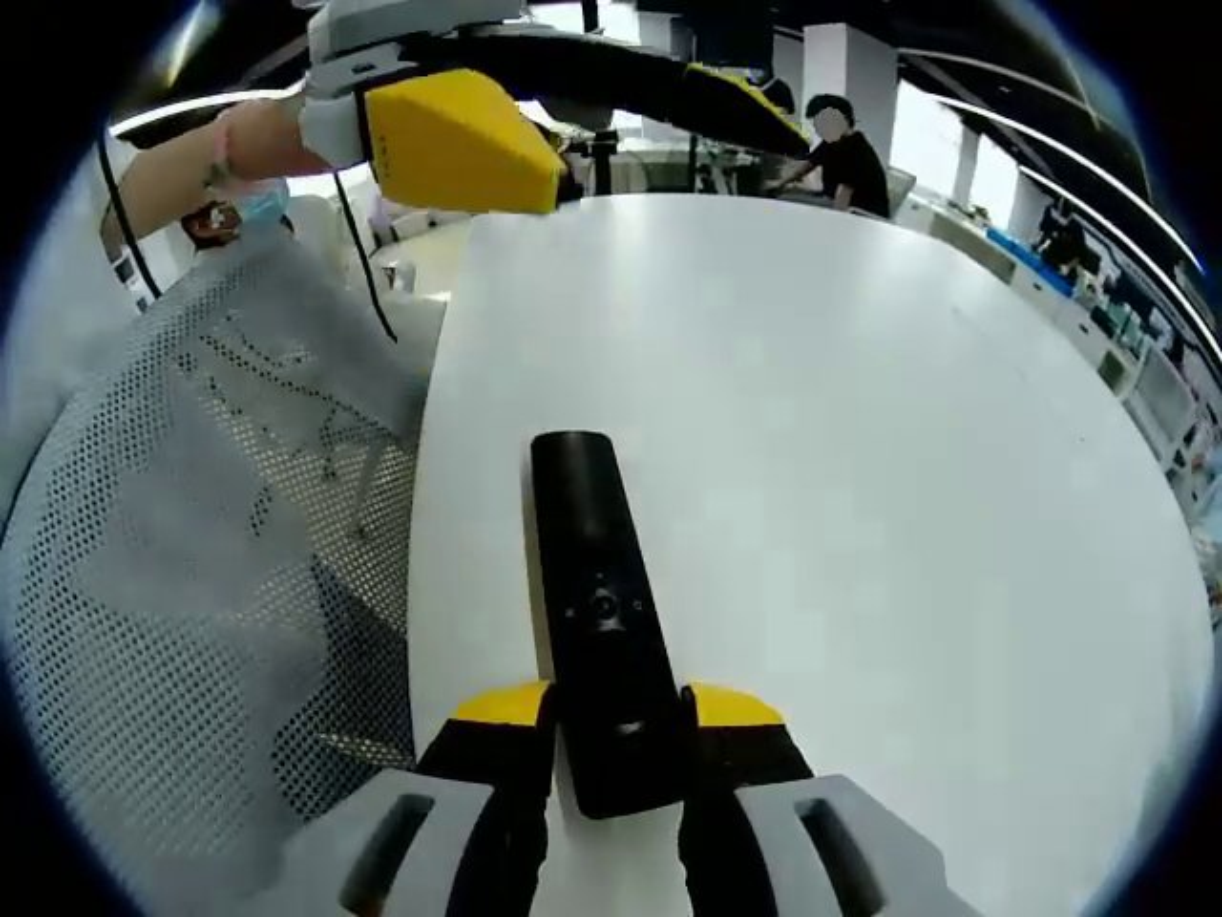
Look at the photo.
the long black remote control distance from viewpoint: 10.1 centimetres
the long black remote control width: 3.4 centimetres
